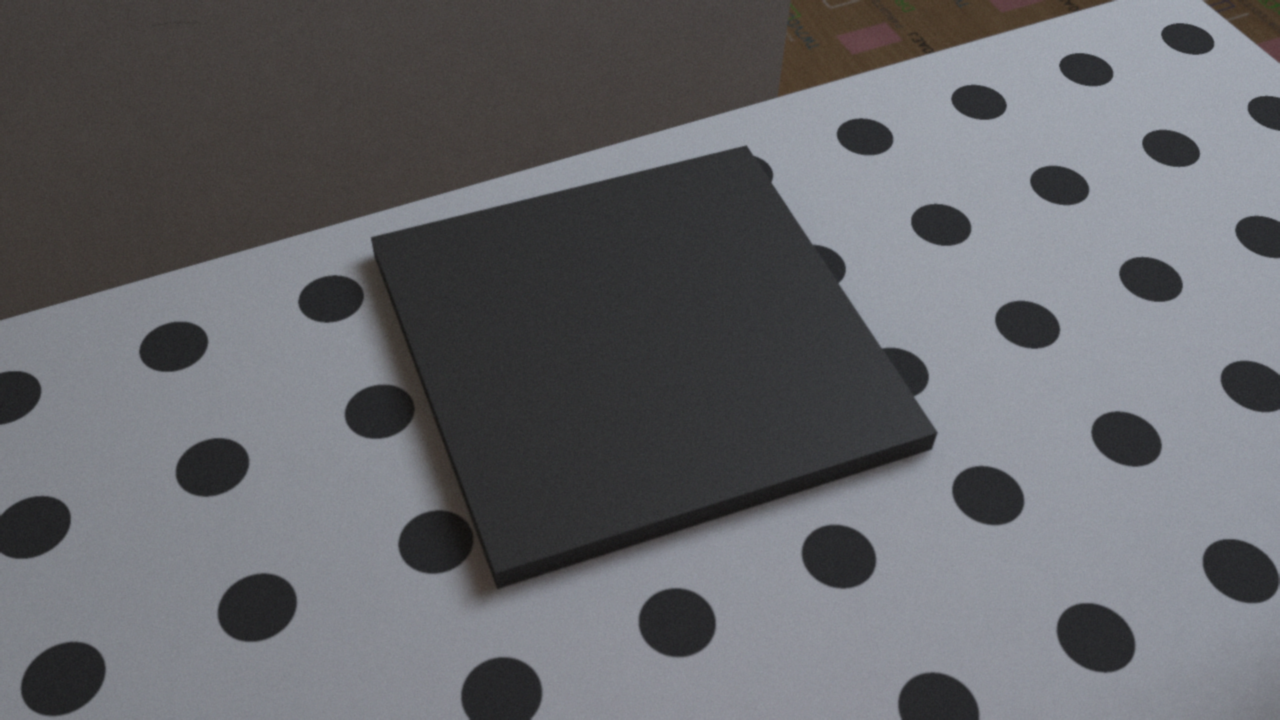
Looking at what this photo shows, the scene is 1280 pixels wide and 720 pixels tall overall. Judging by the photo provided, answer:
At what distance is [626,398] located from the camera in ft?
0.85

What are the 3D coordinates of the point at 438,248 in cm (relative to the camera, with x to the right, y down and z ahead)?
(-4.3, -2.4, 28.4)

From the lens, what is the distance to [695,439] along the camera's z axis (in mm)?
253

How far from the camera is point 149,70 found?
1.584 ft

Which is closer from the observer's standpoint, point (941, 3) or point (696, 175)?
point (696, 175)

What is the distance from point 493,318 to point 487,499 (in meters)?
0.04

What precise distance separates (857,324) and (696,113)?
1.200 ft

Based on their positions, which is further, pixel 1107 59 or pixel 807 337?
pixel 1107 59

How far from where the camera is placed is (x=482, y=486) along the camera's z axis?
9.62 inches

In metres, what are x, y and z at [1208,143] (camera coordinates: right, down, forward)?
(0.138, -0.052, 0.322)

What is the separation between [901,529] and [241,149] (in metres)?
0.36

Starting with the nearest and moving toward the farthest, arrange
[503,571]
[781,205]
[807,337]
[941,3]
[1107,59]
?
[503,571] → [807,337] → [781,205] → [1107,59] → [941,3]

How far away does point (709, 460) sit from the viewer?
0.819ft

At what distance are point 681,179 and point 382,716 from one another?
0.452 ft

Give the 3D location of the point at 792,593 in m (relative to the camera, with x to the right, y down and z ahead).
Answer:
(0.027, 0.042, 0.238)

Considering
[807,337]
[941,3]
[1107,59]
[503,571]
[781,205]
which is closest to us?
[503,571]

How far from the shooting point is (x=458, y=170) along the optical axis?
0.58m

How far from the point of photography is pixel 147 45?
1.559 ft

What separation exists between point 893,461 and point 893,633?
37 millimetres

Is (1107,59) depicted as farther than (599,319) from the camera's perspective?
Yes

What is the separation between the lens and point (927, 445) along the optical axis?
0.26m

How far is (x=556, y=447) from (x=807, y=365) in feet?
0.18

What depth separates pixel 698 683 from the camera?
22.6 cm
